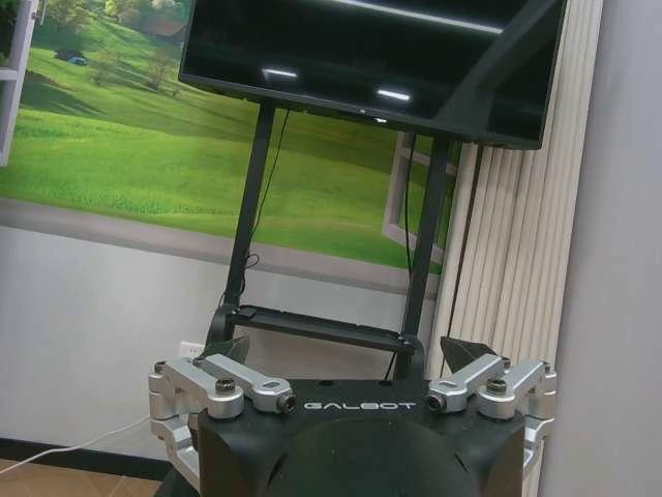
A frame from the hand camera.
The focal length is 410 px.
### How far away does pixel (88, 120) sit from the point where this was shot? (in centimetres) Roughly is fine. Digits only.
124

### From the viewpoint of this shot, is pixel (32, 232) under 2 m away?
Yes

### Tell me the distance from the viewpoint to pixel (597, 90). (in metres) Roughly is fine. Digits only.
1.25

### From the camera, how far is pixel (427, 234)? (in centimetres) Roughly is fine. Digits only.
117

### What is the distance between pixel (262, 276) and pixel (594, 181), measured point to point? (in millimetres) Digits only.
1036

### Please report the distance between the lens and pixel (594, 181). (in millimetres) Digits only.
1190

